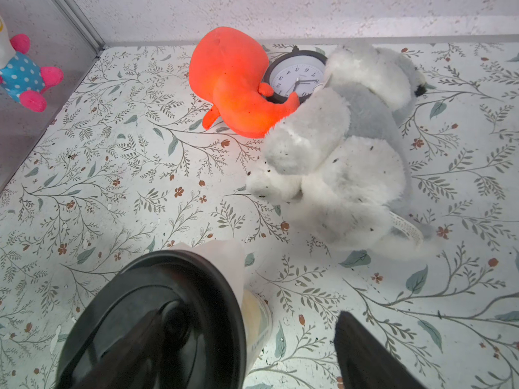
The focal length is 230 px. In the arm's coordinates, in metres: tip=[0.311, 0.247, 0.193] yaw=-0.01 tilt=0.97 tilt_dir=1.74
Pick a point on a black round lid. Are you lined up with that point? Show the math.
Black round lid: at (172, 283)
Going straight down, the gripper lands at: (291, 325)
Offset right in the picture: about -0.038 m
Offset up in the picture: about 0.017 m
Picture right, in the arm's axes = (cos(yaw), sin(yaw)) = (cos(-0.01), sin(-0.01)) = (1.000, -0.010)
Picture up, in the arm's axes = (-sin(yaw), cos(yaw)) = (0.010, 1.000)
Move = offset right * picture right + offset up * picture up = -0.038 * (1.000, -0.010) + 0.017 * (0.010, 1.000) = (-0.038, 0.017) m
Goal = tip + move = (0.311, 0.247) + (-0.038, 0.017) = (0.273, 0.264) m
Length of the move = sqrt((-0.038)^2 + 0.017^2) = 0.042 m
Lined up (within 0.02 m)? 0.042 >= 0.02, so no
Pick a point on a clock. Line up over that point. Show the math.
Clock: at (295, 72)
Going straight down, the gripper lands at: (291, 325)
Offset right in the picture: about 0.038 m
Offset up in the picture: about 0.342 m
Picture right, in the arm's axes = (cos(yaw), sin(yaw)) = (cos(-0.01), sin(-0.01)) = (1.000, -0.010)
Picture up, in the arm's axes = (-sin(yaw), cos(yaw)) = (0.010, 1.000)
Move = offset right * picture right + offset up * picture up = 0.038 * (1.000, -0.010) + 0.342 * (0.010, 1.000) = (0.041, 0.342) m
Goal = tip + move = (0.311, 0.247) + (0.041, 0.342) = (0.352, 0.589) m
Length of the move = sqrt(0.041^2 + 0.342^2) = 0.344 m
Lined up already (within 0.02 m)? 0.344 >= 0.02, so no
